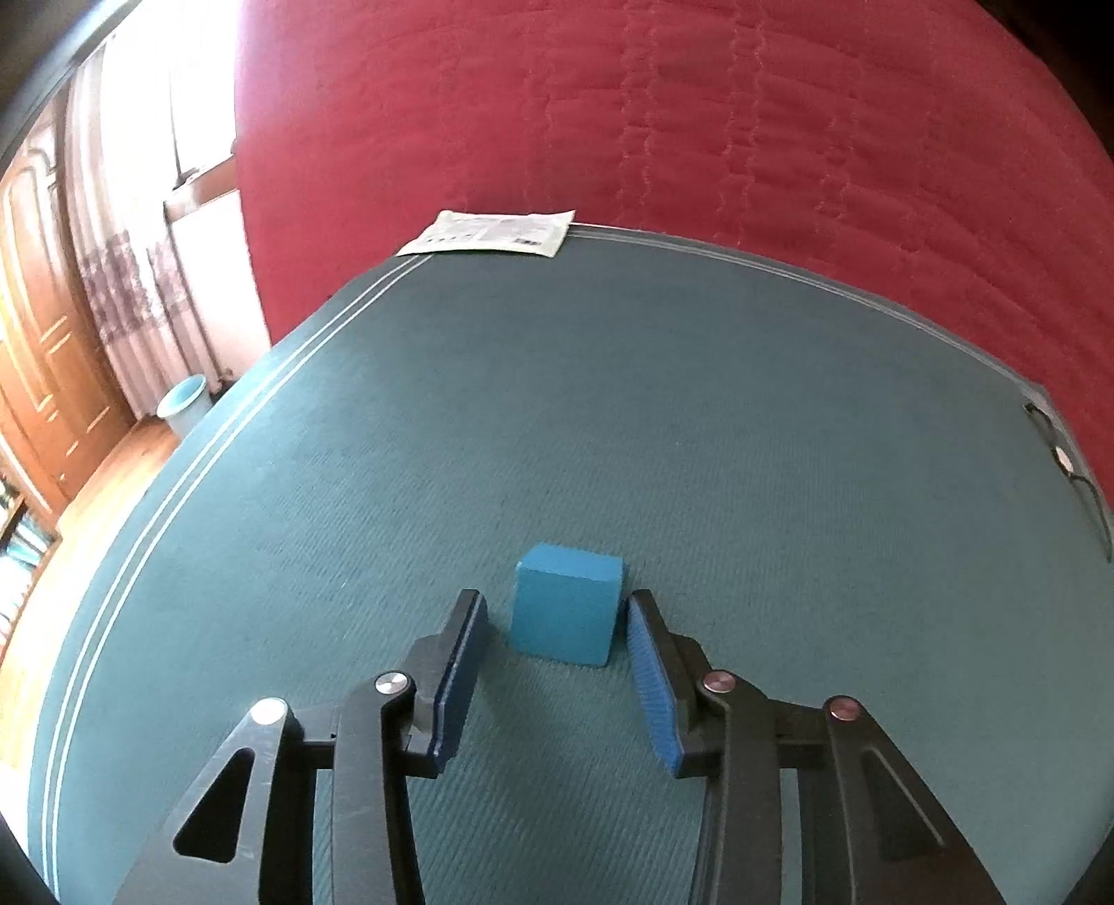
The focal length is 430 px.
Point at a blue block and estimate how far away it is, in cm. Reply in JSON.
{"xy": [566, 603], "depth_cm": 11.8}
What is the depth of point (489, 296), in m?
0.270
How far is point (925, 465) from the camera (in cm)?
17.7
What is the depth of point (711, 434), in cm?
18.5
